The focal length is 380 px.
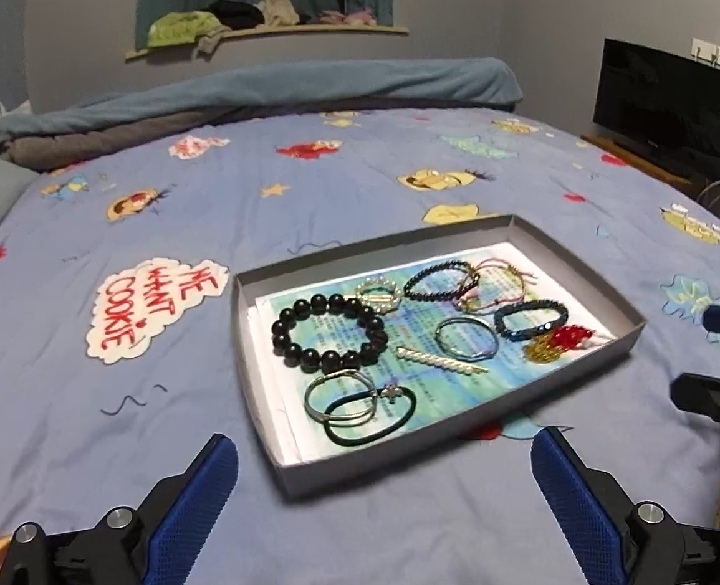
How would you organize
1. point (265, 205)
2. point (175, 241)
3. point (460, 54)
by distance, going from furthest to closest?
point (460, 54) → point (265, 205) → point (175, 241)

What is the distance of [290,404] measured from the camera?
0.791 ft

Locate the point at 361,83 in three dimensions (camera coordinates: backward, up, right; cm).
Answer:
(-102.7, 62.5, -0.3)

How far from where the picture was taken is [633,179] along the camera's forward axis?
64.1 centimetres

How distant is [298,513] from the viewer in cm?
18.3

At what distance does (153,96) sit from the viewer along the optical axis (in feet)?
2.877

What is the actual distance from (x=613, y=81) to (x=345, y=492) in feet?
6.080

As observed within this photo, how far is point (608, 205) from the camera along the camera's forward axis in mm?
507

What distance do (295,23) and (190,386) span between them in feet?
7.575

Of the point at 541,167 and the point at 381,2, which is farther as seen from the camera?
the point at 381,2

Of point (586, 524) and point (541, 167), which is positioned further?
point (541, 167)

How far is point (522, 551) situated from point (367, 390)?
0.140 metres

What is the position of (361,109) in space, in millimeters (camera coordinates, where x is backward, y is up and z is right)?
(-1048, 544, -3)

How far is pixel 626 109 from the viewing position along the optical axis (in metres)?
1.217

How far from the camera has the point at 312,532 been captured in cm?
17.3

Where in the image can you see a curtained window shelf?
(311, 28)

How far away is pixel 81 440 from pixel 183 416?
3.43 inches

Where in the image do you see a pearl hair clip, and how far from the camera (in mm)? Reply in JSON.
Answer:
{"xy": [439, 360], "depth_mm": 264}

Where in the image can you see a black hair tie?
[371,425]

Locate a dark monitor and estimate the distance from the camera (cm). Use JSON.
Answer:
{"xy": [667, 106], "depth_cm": 101.4}

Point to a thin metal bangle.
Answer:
(465,338)

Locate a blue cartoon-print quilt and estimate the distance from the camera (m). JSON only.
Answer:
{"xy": [75, 418], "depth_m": 0.222}

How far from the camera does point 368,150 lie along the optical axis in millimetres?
695
